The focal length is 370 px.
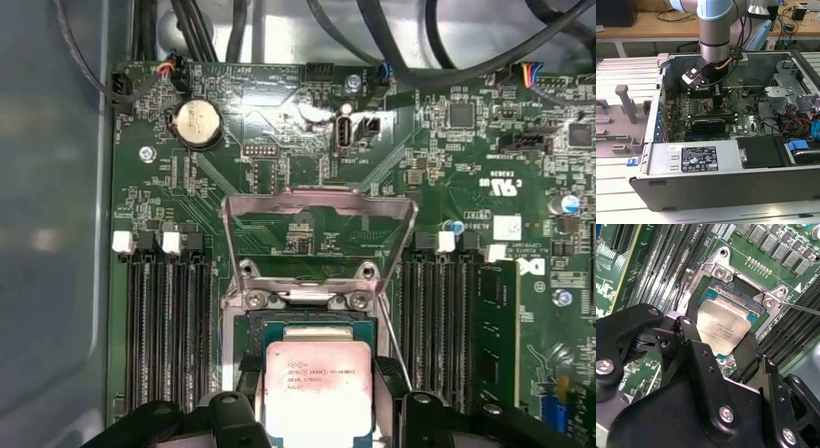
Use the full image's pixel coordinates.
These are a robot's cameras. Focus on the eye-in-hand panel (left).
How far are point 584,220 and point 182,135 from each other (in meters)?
0.193

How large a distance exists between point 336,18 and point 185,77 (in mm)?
83

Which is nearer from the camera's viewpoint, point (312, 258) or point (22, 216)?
point (22, 216)

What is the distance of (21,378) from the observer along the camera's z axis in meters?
0.117

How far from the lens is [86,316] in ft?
0.509

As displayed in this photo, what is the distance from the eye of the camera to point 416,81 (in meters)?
0.160

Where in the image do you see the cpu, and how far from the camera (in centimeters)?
(319, 387), 14.9 centimeters

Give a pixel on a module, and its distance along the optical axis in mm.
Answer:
[494,327], 153 mm

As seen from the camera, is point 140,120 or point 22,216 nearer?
point 22,216

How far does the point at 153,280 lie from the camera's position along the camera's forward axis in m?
0.166

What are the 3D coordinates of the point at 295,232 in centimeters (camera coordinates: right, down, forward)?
(0.0, 0.1, 17.2)

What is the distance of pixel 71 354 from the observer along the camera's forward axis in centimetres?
14.5

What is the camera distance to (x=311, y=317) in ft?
0.520

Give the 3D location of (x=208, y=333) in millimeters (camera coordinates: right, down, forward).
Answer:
(-40, 47, 168)

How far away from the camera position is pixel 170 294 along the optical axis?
0.167 meters

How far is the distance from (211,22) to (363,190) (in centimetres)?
11.7

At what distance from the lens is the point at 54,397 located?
0.443 feet

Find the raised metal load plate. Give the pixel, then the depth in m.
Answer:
(321, 200), 0.173 m

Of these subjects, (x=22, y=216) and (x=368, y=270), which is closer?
(x=22, y=216)

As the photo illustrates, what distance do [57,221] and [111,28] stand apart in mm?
96
